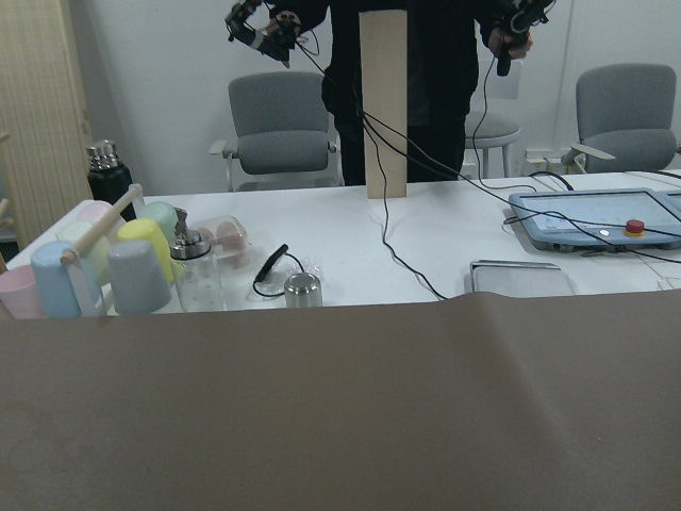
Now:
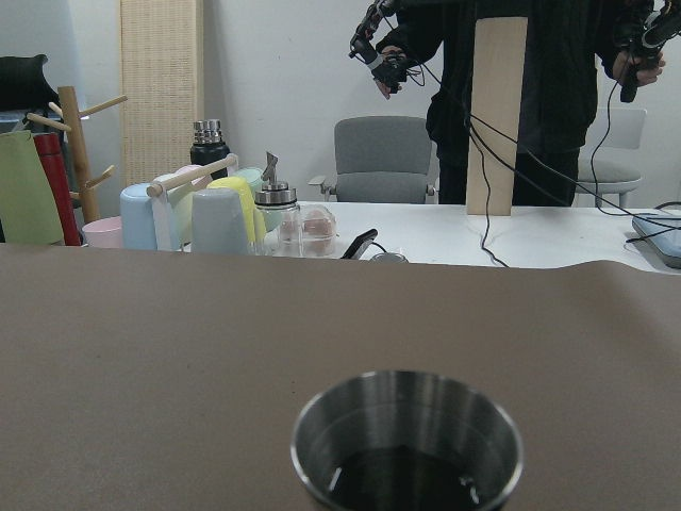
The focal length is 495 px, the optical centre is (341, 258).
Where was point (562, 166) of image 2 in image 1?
[450, 134]
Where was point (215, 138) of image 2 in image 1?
[112, 163]
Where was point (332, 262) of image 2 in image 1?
[253, 314]
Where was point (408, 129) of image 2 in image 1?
[304, 86]
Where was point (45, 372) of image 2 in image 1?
[17, 497]
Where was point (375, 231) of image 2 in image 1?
[285, 246]
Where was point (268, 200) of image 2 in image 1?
[184, 255]
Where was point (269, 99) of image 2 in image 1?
[153, 58]
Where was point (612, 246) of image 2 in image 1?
[493, 228]
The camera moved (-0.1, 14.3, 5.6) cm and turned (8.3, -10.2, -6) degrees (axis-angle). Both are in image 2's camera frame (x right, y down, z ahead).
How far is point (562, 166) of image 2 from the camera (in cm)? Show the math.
Match in image 1: (450, 134)
Lens distortion: small
With the camera's turn undone = (450, 134) rotated by (-8.3, 10.2, 6) degrees = (553, 220)
Disparity in y = 220 - 166 = 54 px
Pixels from centre = 220 - 258 = -38 px
Depth = (focal length * move down - pixels from centre * move ahead) / disparity = (495 * 14.3 - (-38) * 5.6) / 54 = (7078.5 - (-212.8)) / 54 = 7291.3 / 54 = 135.0 cm
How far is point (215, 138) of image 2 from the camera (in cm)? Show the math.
Match in image 1: (112, 163)
Lens distortion: small
With the camera's turn undone = (112, 163) rotated by (-8.3, 10.2, 6) degrees = (221, 222)
Disparity in y = 222 - 138 = 84 px
Pixels from centre = 222 - 258 = -36 px
Depth = (focal length * move down - pixels from centre * move ahead) / disparity = (495 * 14.3 - (-36) * 5.6) / 84 = (7078.5 - (-201.6)) / 84 = 7280.1 / 84 = 86.7 cm
